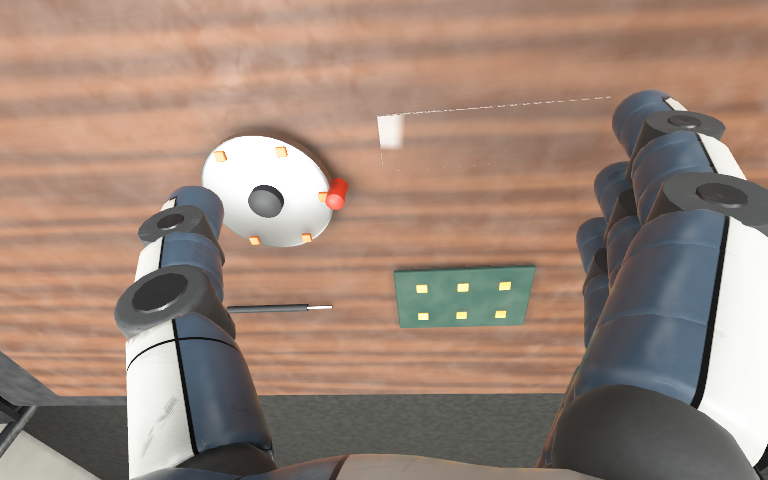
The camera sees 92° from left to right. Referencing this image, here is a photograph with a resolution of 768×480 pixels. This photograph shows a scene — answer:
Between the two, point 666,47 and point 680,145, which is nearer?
point 680,145

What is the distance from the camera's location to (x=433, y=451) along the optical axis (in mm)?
2742

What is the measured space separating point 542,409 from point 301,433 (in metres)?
1.628

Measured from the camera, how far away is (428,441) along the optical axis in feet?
8.652

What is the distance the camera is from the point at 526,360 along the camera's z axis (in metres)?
0.681

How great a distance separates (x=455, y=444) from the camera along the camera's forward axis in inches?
104.27

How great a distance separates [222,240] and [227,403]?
1.647ft

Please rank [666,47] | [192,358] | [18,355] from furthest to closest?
[18,355] → [666,47] → [192,358]

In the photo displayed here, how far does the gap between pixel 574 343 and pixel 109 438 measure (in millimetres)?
3553

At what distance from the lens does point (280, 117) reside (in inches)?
16.13

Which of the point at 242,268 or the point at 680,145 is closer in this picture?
the point at 680,145

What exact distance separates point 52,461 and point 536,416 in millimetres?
3789

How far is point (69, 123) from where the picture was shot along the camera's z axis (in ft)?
1.397

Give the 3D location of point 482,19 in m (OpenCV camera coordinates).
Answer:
(0.090, -0.202, 0.342)

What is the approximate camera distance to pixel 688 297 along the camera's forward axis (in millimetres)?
49

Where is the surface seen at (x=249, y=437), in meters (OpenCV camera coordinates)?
(-0.024, 0.035, 0.066)

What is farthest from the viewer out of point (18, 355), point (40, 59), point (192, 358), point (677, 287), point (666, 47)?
point (18, 355)

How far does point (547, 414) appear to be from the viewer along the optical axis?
7.585ft

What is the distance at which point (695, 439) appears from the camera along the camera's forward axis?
1.45 inches

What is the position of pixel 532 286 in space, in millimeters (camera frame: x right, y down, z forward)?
(222, 69, 559)

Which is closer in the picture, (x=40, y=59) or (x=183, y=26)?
(x=183, y=26)

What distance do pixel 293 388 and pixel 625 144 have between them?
0.802 m

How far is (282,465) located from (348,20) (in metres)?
3.485
